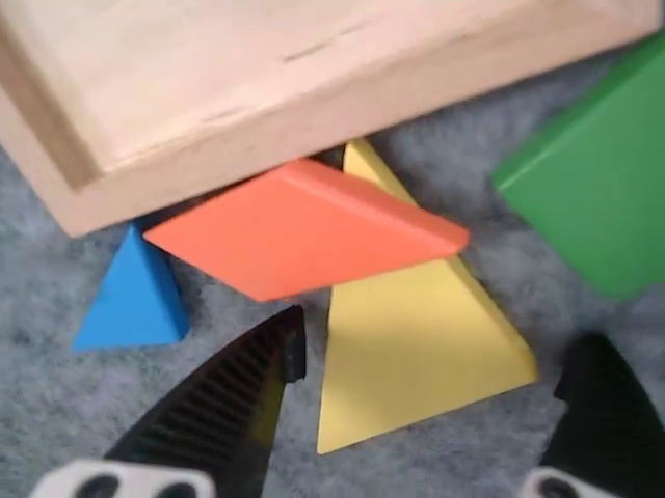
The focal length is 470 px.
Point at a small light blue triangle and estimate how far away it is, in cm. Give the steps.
Location: (129, 300)
Edge pixels: (100, 284), (187, 325)
Apparent size = sqrt((187 - 100)^2 + (325 - 284)^2) = 96 px
Physical size: about 2.4 cm
Distance from the camera = focal length * physical size / apparent size = 470 * 2.4 / 96 = 11.8 cm
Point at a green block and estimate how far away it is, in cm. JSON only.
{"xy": [603, 197], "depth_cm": 8.9}
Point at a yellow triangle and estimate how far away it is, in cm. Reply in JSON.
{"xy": [417, 363], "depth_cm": 11.6}
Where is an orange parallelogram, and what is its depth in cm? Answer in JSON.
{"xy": [300, 232], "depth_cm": 9.9}
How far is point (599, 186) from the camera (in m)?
0.088
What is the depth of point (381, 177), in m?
0.094
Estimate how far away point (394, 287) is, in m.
0.107
